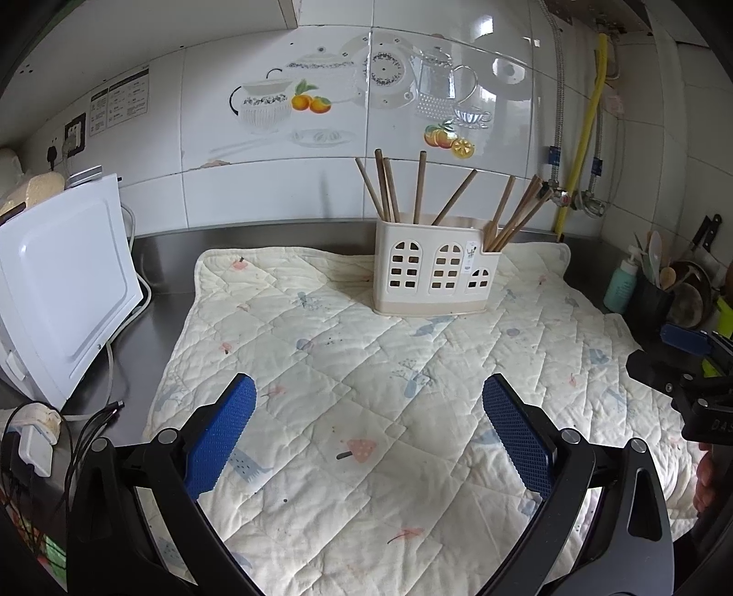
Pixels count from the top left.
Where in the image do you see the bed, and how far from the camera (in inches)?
Not in the image.
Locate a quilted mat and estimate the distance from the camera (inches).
(366, 394), 11 inches
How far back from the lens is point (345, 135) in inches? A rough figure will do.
16 inches.
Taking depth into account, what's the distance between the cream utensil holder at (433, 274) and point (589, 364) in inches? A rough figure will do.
11 inches.
